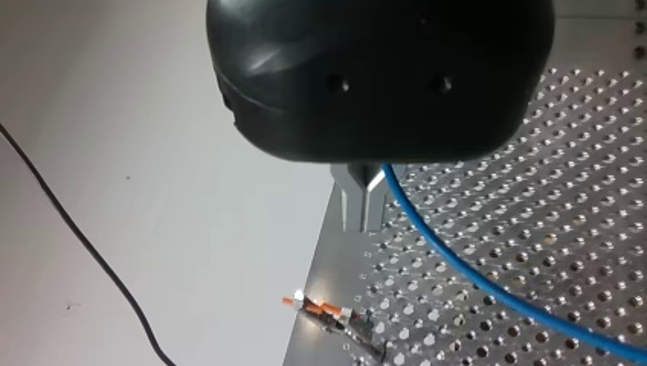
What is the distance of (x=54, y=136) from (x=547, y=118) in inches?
22.67

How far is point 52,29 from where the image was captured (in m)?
0.701

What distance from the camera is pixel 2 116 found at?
2.104ft

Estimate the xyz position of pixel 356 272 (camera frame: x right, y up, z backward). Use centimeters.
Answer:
(2.4, -6.5, -40.4)

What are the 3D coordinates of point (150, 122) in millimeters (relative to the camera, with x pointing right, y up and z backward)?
(-218, 91, -569)

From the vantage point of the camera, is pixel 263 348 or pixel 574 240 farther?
pixel 263 348

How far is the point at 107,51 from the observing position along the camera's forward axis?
645 millimetres

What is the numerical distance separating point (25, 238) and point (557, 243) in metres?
0.570

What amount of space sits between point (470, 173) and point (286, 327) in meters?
0.215

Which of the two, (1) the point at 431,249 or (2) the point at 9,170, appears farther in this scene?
(2) the point at 9,170

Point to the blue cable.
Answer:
(473,278)

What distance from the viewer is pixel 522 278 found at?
14.52 inches

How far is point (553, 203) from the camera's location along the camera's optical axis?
388mm

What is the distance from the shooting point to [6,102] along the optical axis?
25.65 inches

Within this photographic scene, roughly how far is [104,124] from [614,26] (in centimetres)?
57.8

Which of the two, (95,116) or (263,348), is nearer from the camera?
(263,348)

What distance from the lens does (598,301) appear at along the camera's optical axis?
34.8cm

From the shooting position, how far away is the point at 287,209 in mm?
467
